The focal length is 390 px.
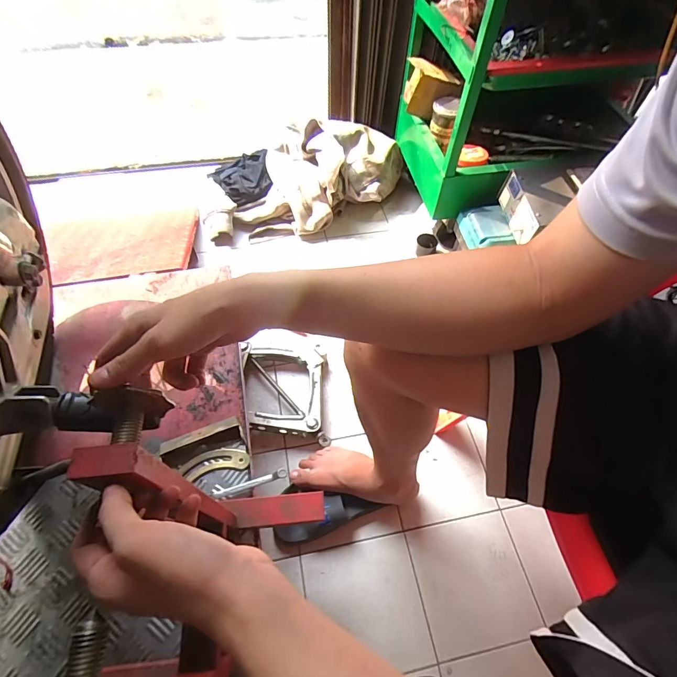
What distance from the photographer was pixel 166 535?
0.697 feet

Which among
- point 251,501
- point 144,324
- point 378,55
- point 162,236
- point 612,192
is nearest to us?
point 612,192

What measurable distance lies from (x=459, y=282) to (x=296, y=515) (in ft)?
1.37

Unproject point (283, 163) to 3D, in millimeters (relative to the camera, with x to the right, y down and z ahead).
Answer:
(-164, -519, 1143)

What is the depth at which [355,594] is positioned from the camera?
26.55 inches

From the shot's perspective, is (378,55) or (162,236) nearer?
(162,236)

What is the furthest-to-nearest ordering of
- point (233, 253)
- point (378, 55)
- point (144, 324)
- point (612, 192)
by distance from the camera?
point (378, 55)
point (233, 253)
point (144, 324)
point (612, 192)

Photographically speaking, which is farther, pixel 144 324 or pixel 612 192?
pixel 144 324

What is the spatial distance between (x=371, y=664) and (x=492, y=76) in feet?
2.90

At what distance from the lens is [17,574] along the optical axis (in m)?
0.51

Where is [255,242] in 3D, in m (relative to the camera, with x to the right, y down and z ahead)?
(-0.233, -0.269, 1.084)

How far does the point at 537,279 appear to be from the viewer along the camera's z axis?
0.29m

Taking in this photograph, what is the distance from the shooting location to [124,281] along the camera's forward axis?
0.78 metres

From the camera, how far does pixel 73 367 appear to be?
683 millimetres

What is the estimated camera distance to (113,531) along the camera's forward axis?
211mm

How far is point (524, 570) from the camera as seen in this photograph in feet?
2.26

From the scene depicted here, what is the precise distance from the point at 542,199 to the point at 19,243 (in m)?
0.89

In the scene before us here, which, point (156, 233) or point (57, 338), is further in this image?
point (156, 233)

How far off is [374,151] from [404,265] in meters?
0.92

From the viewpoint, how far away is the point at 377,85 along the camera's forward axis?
1.31 meters

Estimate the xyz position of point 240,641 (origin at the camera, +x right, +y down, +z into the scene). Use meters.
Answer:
(-0.050, 0.155, 0.197)

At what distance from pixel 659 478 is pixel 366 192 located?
37.58 inches

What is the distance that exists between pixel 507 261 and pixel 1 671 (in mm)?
721
